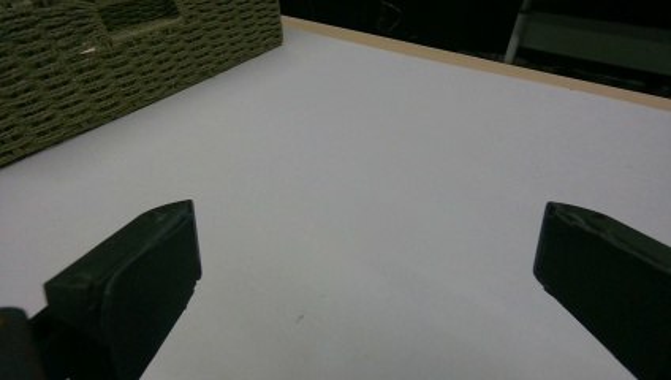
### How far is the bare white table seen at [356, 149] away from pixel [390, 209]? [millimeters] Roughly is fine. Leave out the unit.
79

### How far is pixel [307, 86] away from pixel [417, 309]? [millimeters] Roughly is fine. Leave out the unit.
294

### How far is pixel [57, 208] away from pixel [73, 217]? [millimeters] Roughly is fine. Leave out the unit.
21

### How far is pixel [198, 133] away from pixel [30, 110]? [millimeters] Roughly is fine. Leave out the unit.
141

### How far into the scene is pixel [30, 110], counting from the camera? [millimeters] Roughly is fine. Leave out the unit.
303

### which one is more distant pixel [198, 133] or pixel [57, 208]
pixel [198, 133]

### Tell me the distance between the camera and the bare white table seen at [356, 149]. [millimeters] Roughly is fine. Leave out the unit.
314

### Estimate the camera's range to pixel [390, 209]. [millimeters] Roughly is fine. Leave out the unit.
257

